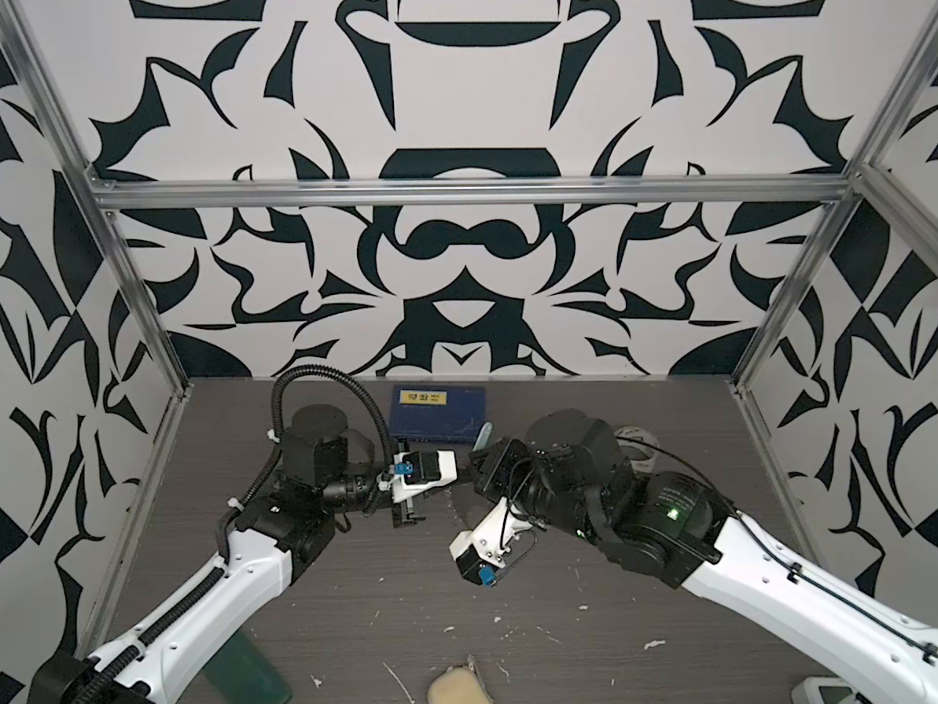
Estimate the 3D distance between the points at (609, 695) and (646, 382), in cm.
65.9
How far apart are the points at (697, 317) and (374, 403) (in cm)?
84.2
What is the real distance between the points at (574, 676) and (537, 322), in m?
0.65
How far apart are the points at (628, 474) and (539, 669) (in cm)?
46.6
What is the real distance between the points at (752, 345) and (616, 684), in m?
0.75
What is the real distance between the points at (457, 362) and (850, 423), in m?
0.70
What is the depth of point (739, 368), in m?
1.26
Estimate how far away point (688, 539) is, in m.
0.46
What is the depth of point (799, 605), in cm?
43.3
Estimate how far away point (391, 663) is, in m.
0.87
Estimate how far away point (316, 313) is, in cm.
114.6
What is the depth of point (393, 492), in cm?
65.3
